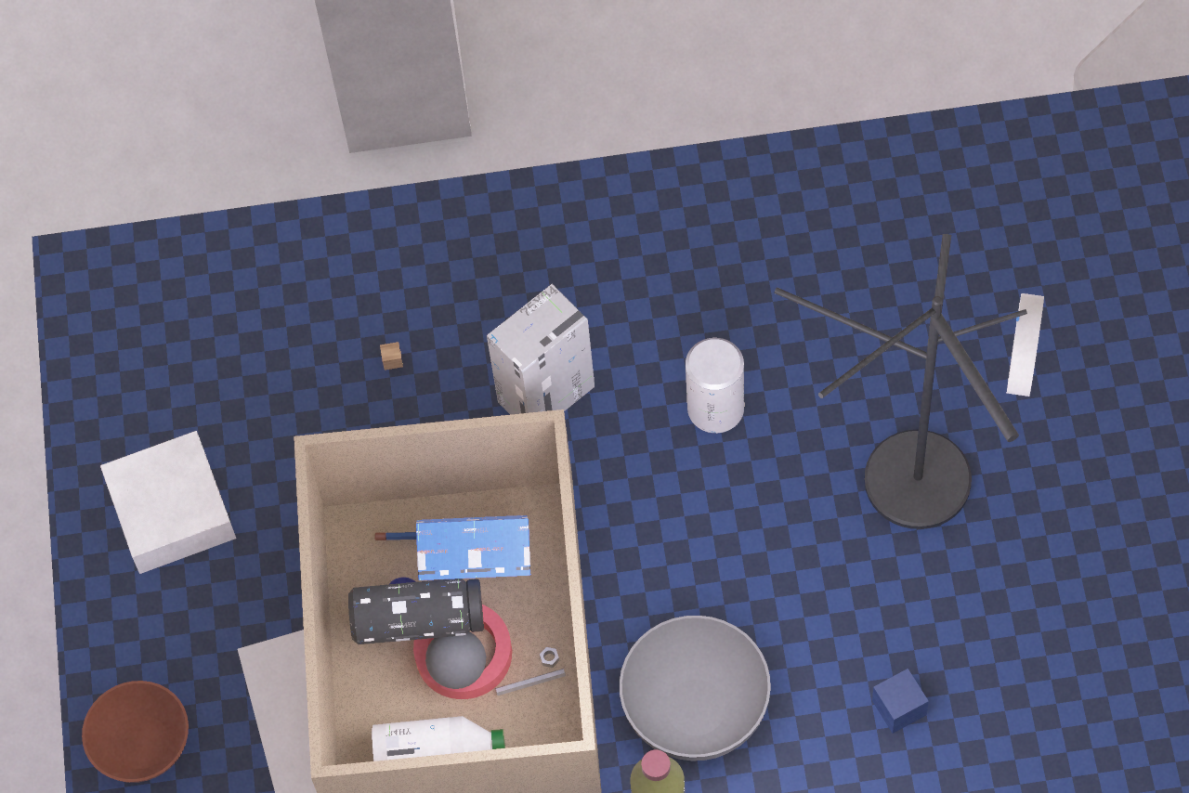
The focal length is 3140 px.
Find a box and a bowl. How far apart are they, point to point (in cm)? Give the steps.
Box: pixel (167, 502), depth ≈ 357.7 cm
Bowl: pixel (135, 731), depth ≈ 350.5 cm
Offset in the image plane ≈ 25.4 cm
Depth offset = 357.7 - 350.5 = 7.2 cm
Total distance = sqrt(offset in the image plane^2 + depth offset^2) = sqrt(25.4^2 + 7.2^2) = 26.4 cm
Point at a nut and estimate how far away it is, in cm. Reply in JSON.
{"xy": [553, 661], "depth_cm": 350.8}
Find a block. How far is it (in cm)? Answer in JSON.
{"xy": [391, 356], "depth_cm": 367.7}
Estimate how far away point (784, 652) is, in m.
3.51
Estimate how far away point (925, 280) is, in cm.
371.3
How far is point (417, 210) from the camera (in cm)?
378.8
